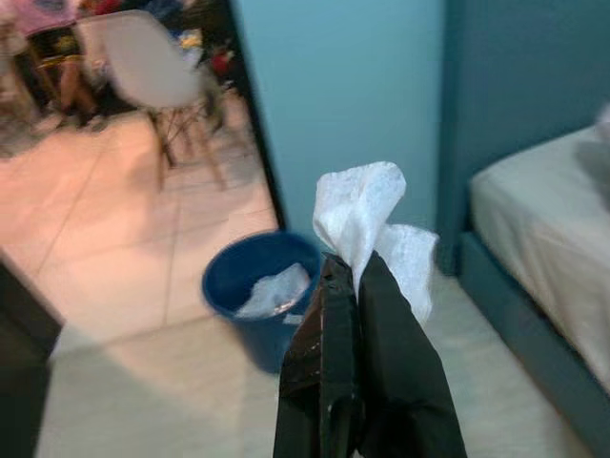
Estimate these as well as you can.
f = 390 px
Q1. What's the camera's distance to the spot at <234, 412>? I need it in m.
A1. 0.930 m.

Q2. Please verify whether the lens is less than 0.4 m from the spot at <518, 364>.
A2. No.

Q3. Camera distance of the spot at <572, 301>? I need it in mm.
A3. 641 mm.

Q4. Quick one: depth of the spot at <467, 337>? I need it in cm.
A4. 98.0 cm.

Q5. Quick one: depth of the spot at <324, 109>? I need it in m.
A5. 0.839 m.

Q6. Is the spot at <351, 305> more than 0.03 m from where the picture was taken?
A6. Yes.

